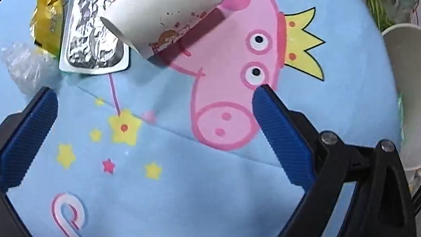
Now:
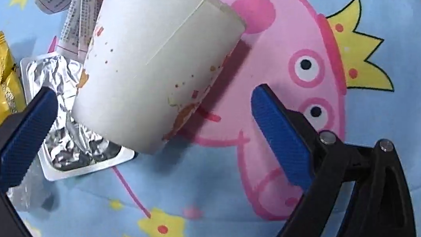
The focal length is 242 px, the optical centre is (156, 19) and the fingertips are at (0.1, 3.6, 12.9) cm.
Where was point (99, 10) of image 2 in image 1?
out of view
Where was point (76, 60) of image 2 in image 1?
out of view
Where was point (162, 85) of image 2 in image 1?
[160, 9]
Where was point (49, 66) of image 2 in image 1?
out of view
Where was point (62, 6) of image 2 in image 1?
out of view
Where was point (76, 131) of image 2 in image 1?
[94, 42]
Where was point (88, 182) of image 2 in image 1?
[86, 82]
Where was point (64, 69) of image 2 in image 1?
[101, 2]
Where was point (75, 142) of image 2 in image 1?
[91, 48]
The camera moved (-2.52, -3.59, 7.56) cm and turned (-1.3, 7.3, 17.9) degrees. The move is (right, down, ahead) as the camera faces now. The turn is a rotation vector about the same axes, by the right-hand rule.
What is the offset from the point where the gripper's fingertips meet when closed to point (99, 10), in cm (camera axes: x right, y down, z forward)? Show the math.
In image 1: out of view, so can't triangulate
Depth ≈ 15.2 cm
Right of the camera = (x − centre x) × depth ÷ focal length = (99 − 156) × 15.2 ÷ 242 = -3.6 cm
Down from the camera = (y − centre y) × depth ÷ focal length = (10 − 19) × 15.2 ÷ 242 = -0.6 cm
Offset = (right, down, depth) − fingertips = (-3.6, -0.6, 15.2) − (0.1, 3.6, 12.9) = (-3.7, -4.2, 2.3) cm
Would closing now pinch that exact spot? no
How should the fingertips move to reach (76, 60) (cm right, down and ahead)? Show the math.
In image 1: out of view, so can't triangulate
Depth ≈ 14.8 cm
Right of the camera ≈ -5.1 cm
Down from the camera ≈ 2.6 cm
Offset = (right, down, depth) − fingertips = (-5.1, 2.6, 14.8) − (0.1, 3.6, 12.9) = (-5.2, -1.0, 1.9) cm
Would closing now pinch that exact spot? no
